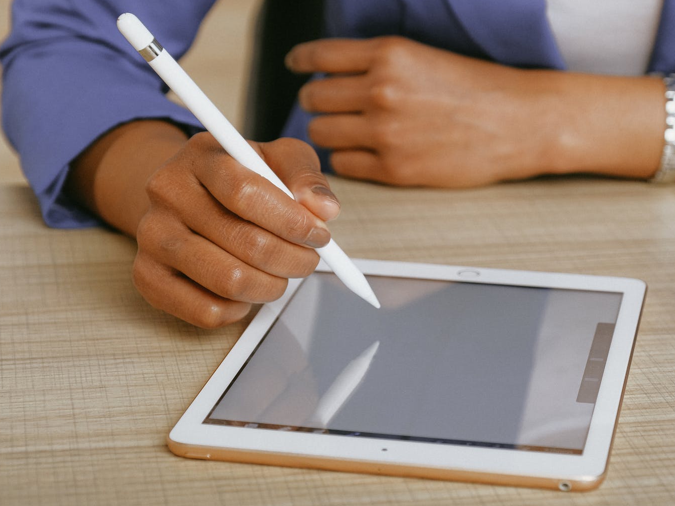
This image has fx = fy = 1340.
Looking through the camera, the white tablet located at (428, 376) is about 22 inches away.
In camera coordinates, the white stylus located at (232, 138) has a depth of 23 inches.
The distance between the lens and the spot at (428, 452) is 20 inches.
Between the spot at (649, 390) and the spot at (65, 236), the nearer to the camera turns out to be the spot at (649, 390).
Measured from the camera, the spot at (203, 308) is 23 inches away.
